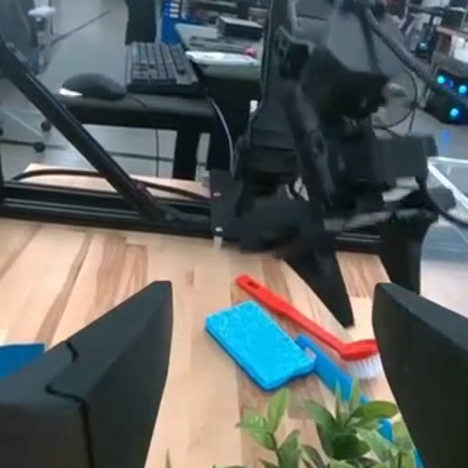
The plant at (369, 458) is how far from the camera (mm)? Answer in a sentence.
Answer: The camera is separated from the plant at (369, 458) by 253 mm.
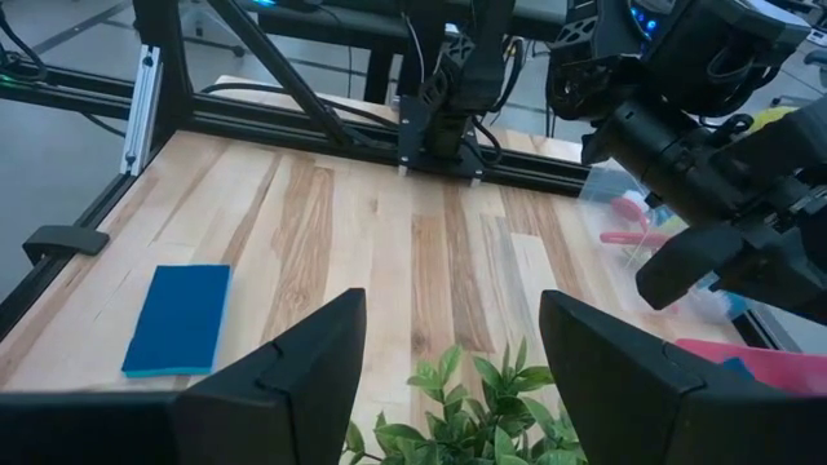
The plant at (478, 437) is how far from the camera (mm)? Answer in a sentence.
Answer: The camera is separated from the plant at (478, 437) by 227 mm.
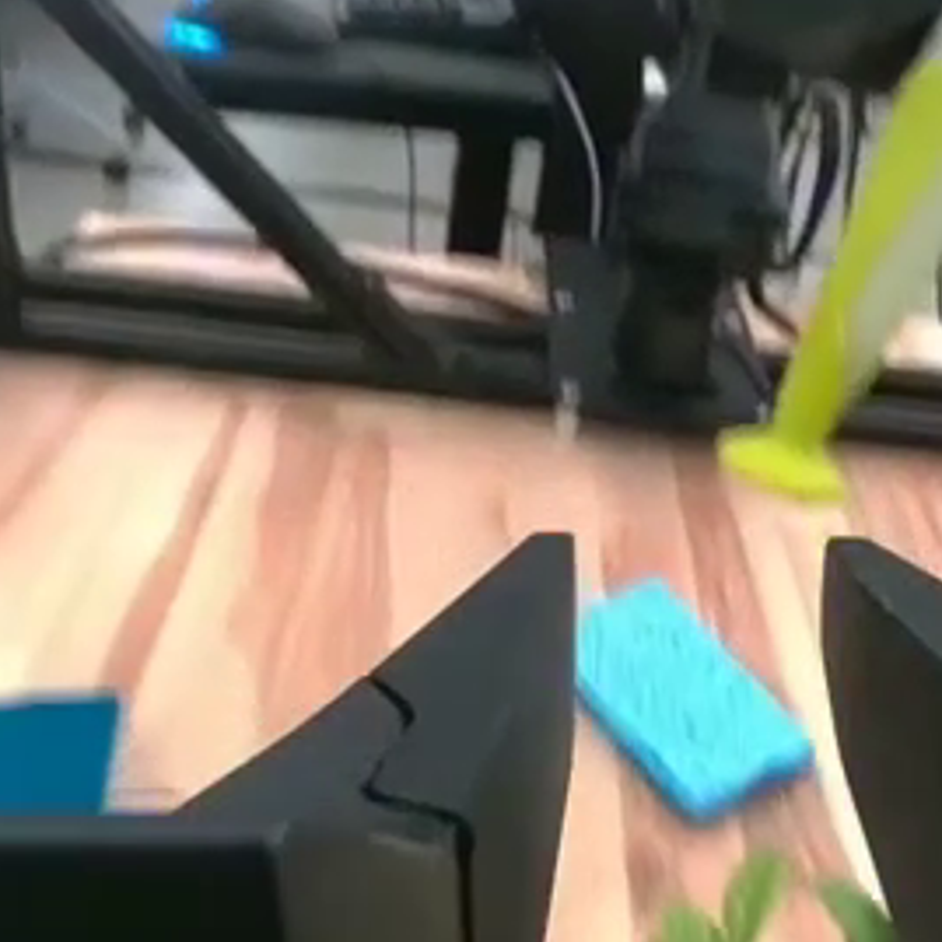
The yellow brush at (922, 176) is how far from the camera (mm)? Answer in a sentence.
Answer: The camera is separated from the yellow brush at (922, 176) by 279 mm.
